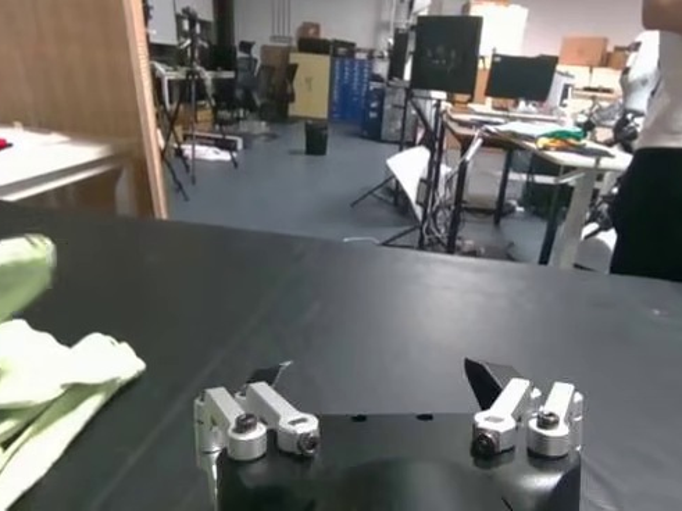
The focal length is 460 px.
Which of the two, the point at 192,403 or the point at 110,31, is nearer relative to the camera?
the point at 192,403

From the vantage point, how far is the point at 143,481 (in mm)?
270

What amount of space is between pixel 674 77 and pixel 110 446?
2.972 feet

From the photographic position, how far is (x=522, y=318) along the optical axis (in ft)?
1.514

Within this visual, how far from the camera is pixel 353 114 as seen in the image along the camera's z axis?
7.094 meters

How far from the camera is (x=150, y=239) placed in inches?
23.49

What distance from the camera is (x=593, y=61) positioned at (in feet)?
19.184

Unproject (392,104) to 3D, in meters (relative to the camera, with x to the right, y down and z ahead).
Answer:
(0.695, -2.023, 6.162)

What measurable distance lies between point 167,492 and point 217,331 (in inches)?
6.73

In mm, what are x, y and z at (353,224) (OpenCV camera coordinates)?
(88, -213, 3157)

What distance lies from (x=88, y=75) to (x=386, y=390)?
1.490m

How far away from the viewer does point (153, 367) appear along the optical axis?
0.368 meters

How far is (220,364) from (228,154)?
4.629 meters

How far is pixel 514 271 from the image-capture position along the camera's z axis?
56.9 centimetres

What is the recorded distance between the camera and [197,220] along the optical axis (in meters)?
3.078

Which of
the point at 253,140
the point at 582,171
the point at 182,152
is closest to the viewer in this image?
the point at 582,171

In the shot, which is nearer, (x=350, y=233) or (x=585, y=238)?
(x=585, y=238)

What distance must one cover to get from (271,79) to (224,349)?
23.023 ft

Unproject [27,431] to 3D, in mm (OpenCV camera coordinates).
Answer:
(-194, 109, 286)

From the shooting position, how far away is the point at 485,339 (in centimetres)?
42.4

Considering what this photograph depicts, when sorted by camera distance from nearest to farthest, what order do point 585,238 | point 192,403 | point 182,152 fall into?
1. point 192,403
2. point 585,238
3. point 182,152

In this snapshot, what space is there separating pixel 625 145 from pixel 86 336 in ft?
8.057

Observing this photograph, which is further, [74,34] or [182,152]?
[182,152]
